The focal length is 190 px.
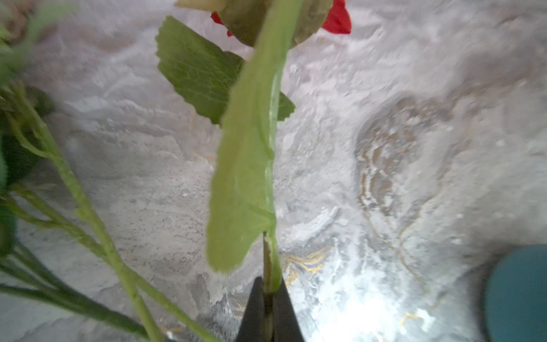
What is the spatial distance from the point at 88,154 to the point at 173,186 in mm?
70

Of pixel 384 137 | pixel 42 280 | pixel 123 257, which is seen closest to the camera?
pixel 42 280

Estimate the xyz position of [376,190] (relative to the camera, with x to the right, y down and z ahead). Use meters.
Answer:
(0.087, 0.011, 0.154)

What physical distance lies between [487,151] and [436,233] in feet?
0.281

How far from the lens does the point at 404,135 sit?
16.4cm

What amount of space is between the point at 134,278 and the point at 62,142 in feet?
0.372

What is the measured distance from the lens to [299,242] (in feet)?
0.470

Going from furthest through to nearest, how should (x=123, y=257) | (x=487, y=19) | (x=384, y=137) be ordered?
(x=487, y=19), (x=384, y=137), (x=123, y=257)

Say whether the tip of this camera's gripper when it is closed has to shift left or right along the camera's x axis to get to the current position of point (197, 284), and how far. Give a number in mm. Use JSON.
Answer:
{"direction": "left", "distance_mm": 48}

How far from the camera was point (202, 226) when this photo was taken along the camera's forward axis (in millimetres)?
142

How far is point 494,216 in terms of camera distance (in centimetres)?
15.5

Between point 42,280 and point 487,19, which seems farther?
point 487,19

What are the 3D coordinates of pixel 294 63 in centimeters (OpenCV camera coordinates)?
(2.4, -9.4, 17.1)

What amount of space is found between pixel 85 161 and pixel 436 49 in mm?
318

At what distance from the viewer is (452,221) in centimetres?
15.2

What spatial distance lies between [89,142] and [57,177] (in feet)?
0.102

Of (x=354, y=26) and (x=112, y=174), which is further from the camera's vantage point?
(x=354, y=26)

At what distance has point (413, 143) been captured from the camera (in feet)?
0.535

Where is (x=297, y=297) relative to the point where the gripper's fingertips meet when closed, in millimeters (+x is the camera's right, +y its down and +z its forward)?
(22, 30, 42)

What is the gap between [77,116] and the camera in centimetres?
15.2

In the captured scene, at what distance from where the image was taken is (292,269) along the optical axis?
140 millimetres

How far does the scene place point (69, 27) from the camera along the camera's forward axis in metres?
0.166

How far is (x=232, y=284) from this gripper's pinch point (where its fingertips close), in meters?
0.052

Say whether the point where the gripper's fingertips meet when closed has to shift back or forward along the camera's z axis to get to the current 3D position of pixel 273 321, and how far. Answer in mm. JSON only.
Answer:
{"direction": "back", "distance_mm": 26}

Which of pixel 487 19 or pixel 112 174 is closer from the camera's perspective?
pixel 112 174

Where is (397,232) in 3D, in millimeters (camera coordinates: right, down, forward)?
(100, 41, 148)
